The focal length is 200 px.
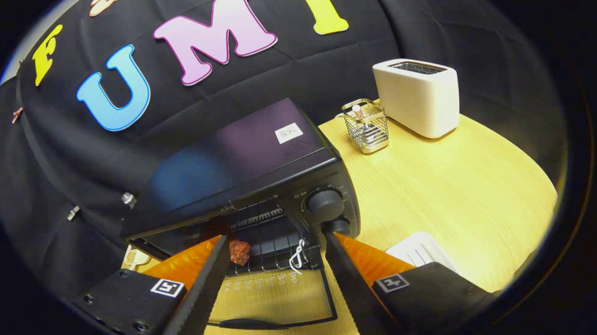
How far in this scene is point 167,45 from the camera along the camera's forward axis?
410 millimetres

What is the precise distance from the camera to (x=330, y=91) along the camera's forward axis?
26.36 inches

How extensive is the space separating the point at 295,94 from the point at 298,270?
23.62 inches

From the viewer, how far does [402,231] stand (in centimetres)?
25.7

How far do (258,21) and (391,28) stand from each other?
57.3 cm

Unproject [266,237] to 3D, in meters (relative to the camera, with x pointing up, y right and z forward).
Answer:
(-0.132, -0.049, 0.303)

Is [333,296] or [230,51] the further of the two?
[230,51]

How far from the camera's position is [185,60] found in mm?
464

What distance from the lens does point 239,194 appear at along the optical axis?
0.544ft

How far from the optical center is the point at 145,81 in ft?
1.478

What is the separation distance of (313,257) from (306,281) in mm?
47

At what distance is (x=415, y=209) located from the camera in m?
0.273

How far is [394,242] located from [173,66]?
29.95 inches

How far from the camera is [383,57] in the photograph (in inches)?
25.35

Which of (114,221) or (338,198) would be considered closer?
(338,198)

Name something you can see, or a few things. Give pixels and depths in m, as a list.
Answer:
- food (238, 251): 0.253 m

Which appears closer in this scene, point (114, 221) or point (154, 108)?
point (154, 108)

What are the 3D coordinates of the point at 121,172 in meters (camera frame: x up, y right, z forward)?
(-0.034, -0.716, 0.571)
